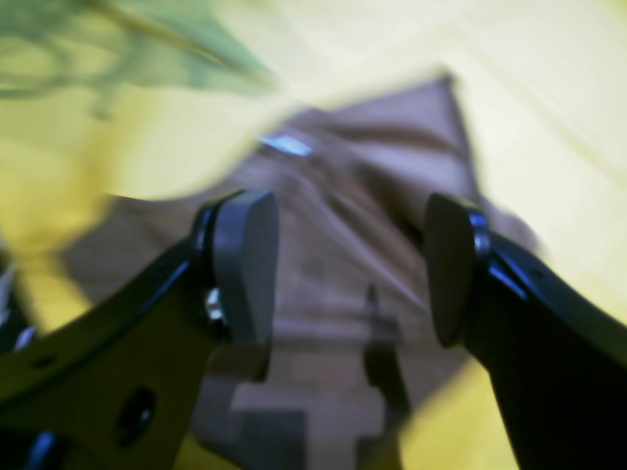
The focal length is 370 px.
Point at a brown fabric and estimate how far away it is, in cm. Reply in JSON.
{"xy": [302, 405], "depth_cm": 21.3}
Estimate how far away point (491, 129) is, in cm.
30.1
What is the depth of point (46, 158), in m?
0.244
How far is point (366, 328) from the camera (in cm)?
23.4
